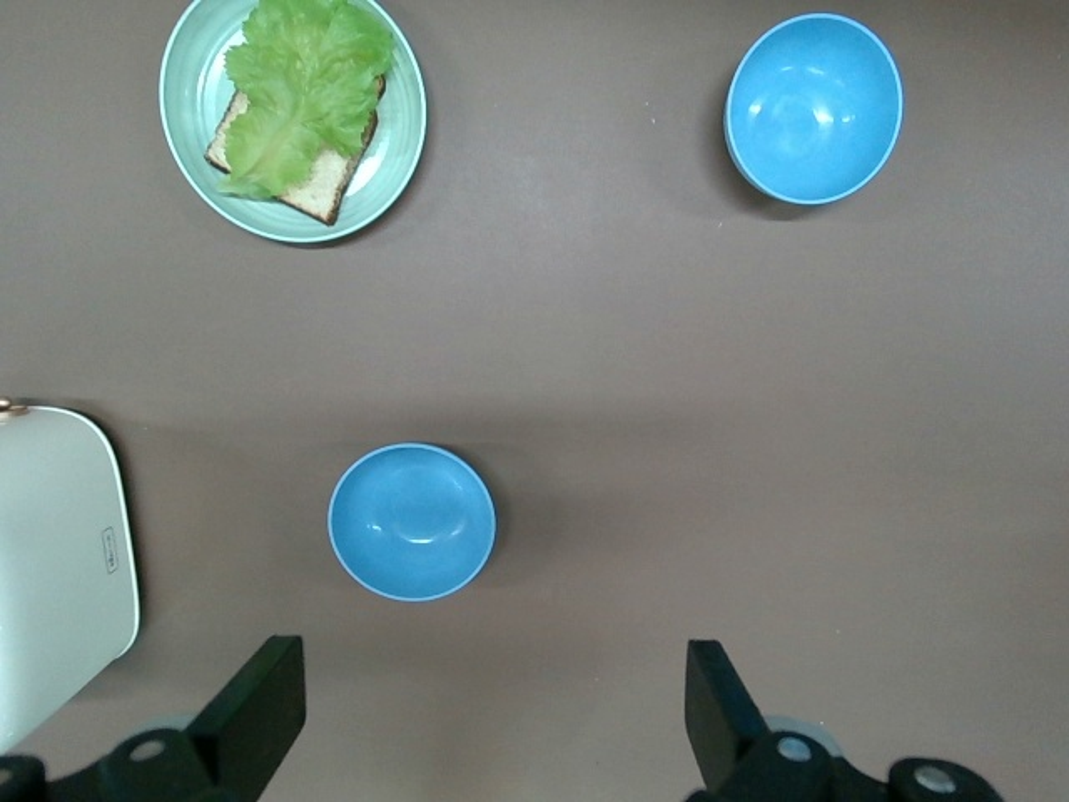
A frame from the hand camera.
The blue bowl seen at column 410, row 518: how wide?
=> Roughly 14 cm.
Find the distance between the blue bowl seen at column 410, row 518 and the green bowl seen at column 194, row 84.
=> Roughly 39 cm.
